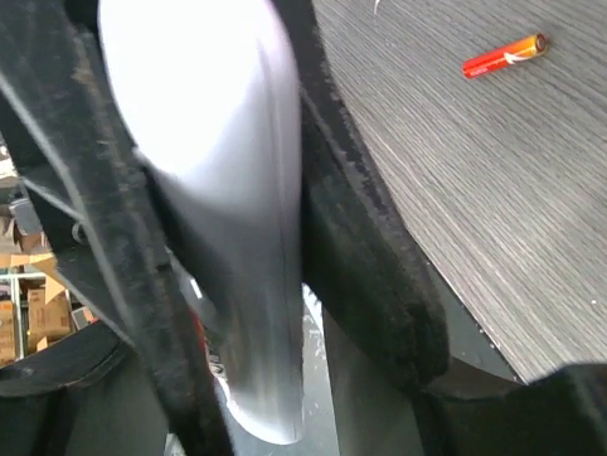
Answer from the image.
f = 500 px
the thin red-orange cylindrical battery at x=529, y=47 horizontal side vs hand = right
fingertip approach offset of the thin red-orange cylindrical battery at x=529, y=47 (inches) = 5.3
